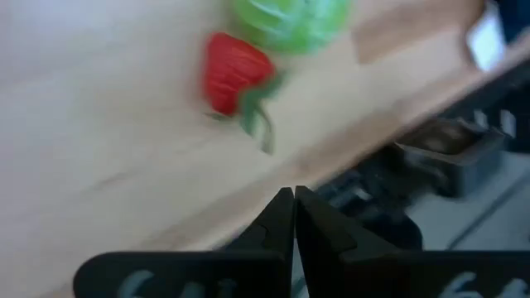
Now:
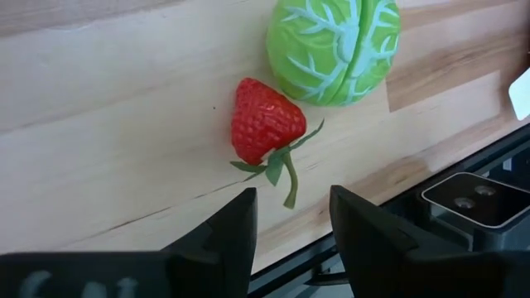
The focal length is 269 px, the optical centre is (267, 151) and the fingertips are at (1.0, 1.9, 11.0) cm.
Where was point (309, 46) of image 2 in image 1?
out of view
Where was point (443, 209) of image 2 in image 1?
[416, 152]
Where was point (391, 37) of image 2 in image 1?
out of view
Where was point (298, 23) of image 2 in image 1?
out of view
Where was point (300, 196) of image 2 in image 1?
[279, 148]
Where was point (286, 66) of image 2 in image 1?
[248, 9]
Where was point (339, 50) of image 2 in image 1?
out of view
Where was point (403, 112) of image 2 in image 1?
[372, 64]
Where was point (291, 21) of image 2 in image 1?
out of view
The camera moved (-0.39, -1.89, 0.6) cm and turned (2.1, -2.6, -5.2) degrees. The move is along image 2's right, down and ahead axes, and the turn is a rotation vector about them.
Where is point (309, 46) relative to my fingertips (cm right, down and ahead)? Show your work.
In image 1: out of view, so can't triangulate
Depth by eye ≈ 9.3 cm
Right of the camera = (x - centre x) * depth / focal length = (309 - 267) * 9.3 / 269 = 1.5 cm
Down from the camera = (y - centre y) * depth / focal length = (46 - 151) * 9.3 / 269 = -3.6 cm
Offset = (right, down, depth) - fingertips = (1.5, -3.6, 9.3) - (1.0, 1.9, 11.0) = (0.5, -5.5, -1.7) cm
Between the fingers? no
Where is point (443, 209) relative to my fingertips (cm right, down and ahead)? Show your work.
In image 1: (416, 152)
Lens distortion: small
Without the rotation = (416, 152) rotated by (-2.1, 2.6, 5.2) degrees = (431, 176)
Disparity in y = 176 - 209 = -33 px
Pixels from centre = 176 - 151 = 25 px
Depth = (focal length * move down - pixels from centre * move ahead) / disparity = (269 * (-1.89) - 25 * 0.6) / (-33) = (-508.41 - 15) / (-33) = -523.41 / (-33) = 15.9 cm
Right of the camera = (x - centre x) * depth / focal length = (443 - 267) * 15.9 / 269 = 10.4 cm
Down from the camera = (y - centre y) * depth / focal length = (209 - 151) * 15.9 / 269 = 3.4 cm
Offset = (right, down, depth) - fingertips = (10.4, 3.4, 15.9) - (1.0, 1.9, 11.0) = (9.4, 1.5, 4.9) cm
Between the fingers? no
